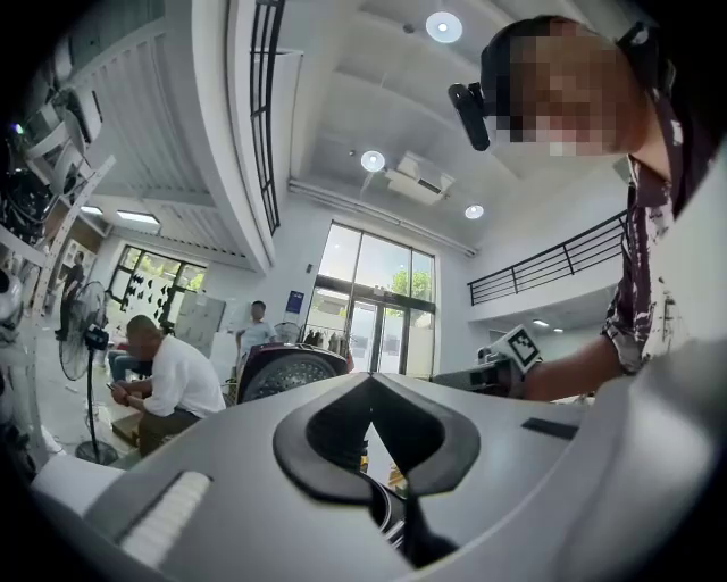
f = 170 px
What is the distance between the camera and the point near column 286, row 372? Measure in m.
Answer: 0.33 metres
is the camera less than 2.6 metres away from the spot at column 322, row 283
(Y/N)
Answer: N
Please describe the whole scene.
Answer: A fisheye view from a gripper with dark jaws shows a bright, high-ceilinged room with white walls, black railings and tall glass doors. Someone in a dark patterned shirt with a device strapped to the head is close by on the right, while a person in a white shirt sits bent forward on the left near a standing fan. Other people can be seen farther back in the room.
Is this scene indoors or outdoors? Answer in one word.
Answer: Indoors
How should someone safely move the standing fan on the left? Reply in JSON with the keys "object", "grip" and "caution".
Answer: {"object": "standing fan", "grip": "hold the upright pole and keep it vertical", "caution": "switch it off and unplug it first, and keep fingers away from the blades"}
